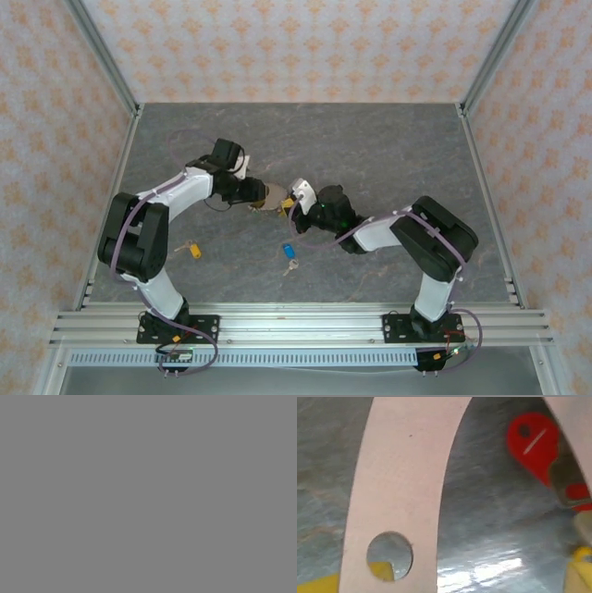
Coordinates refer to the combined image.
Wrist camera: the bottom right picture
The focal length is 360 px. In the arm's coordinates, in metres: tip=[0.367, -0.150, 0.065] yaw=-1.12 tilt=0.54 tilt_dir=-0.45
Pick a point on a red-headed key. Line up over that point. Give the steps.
Red-headed key: at (533, 440)
Spot straight below the gripper: (422, 520)
Offset right in the image ≈ 0.044 m
Offset up in the image ≈ 0.030 m
Image right, in the arm's axes = (cos(yaw), sin(yaw)) = (cos(-1.12), sin(-1.12)) = (0.436, -0.900)
Image up, in the arm's axes = (-sin(yaw), cos(yaw)) = (0.900, 0.436)
Move = offset right · image right + offset up · image up = 0.044 · (0.436, -0.900) + 0.030 · (0.900, 0.436) = (0.046, -0.027) m
Target = tip + move = (0.367, -0.150) + (0.046, -0.027) = (0.413, -0.177) m
Length of the move = √(0.046² + (-0.027)²) = 0.053 m
Lined up to begin with (within 0.02 m)? 0.053 ≥ 0.02, so no
